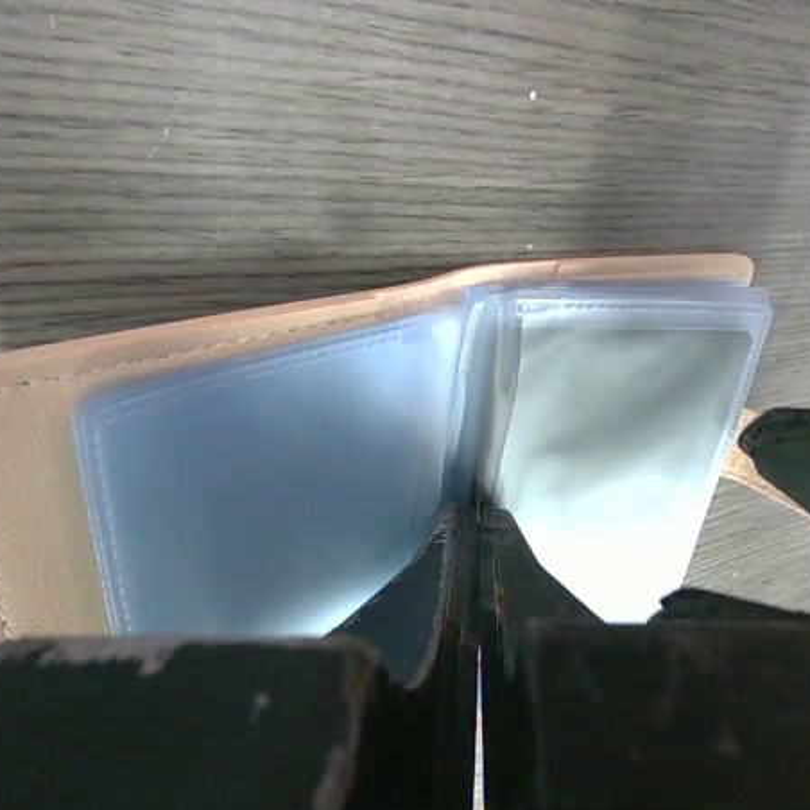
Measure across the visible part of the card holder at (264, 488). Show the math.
Real span ≈ 12.1 cm
Opposite edges: (79, 471), (724, 445)
Span in the image = √((724 − 79)² + (471 − 445)²) = 646 px
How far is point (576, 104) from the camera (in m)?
0.120
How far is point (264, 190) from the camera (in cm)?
10.0
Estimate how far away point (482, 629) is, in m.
0.084
